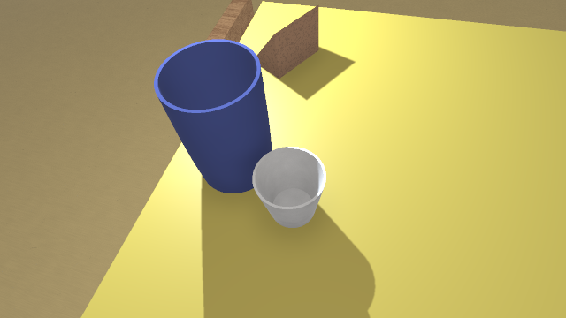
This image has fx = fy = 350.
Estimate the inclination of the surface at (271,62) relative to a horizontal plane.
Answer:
around 90°
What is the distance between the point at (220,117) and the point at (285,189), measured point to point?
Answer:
around 16 cm
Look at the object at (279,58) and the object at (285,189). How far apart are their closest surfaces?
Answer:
around 20 cm
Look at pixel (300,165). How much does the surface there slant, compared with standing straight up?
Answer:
around 10°
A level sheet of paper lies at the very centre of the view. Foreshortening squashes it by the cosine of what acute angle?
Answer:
around 35°
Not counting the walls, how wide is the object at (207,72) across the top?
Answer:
around 10 cm
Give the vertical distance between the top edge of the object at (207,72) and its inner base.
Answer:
around 16 cm
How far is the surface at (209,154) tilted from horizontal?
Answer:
around 89°
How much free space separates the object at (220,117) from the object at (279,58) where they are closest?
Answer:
around 12 cm
